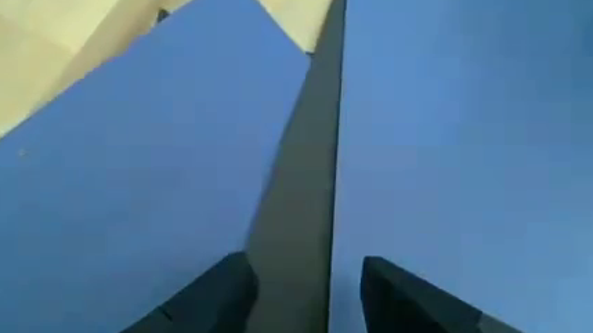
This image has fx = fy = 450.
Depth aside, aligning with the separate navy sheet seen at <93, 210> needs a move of 1.9 inches left and 0.8 inches up.
